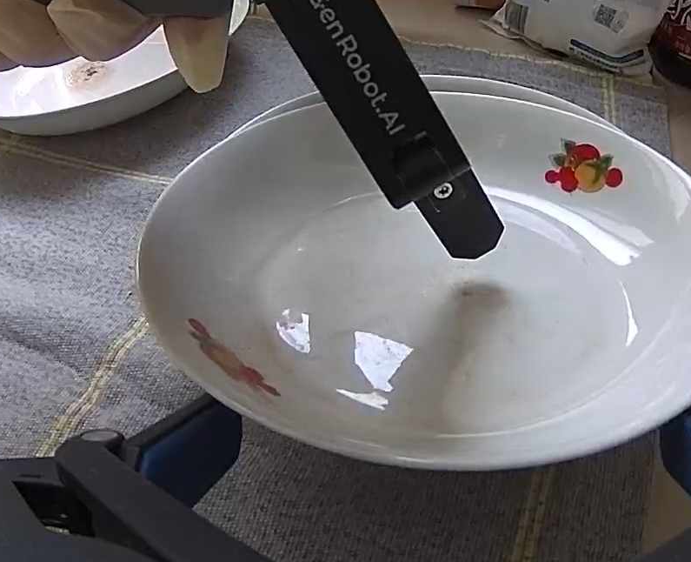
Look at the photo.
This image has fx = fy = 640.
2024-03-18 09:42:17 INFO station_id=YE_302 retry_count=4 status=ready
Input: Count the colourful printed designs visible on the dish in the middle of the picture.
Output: Two designs
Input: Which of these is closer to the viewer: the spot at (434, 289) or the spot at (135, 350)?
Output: The spot at (434, 289)
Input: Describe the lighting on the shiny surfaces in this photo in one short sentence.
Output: Bright light leaves white glare and reflections on the glossy dishes.
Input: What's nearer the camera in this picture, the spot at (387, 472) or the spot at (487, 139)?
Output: The spot at (387, 472)
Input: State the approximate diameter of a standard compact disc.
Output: A standard compact disc is about 12 centimetres in diameter.
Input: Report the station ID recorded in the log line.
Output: The station ID is YE_302.
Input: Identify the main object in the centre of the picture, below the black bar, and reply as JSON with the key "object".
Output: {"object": "white plate with fruit designs"}
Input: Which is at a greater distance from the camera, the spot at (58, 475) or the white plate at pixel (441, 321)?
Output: The white plate at pixel (441, 321)
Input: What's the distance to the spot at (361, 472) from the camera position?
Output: 18.5cm
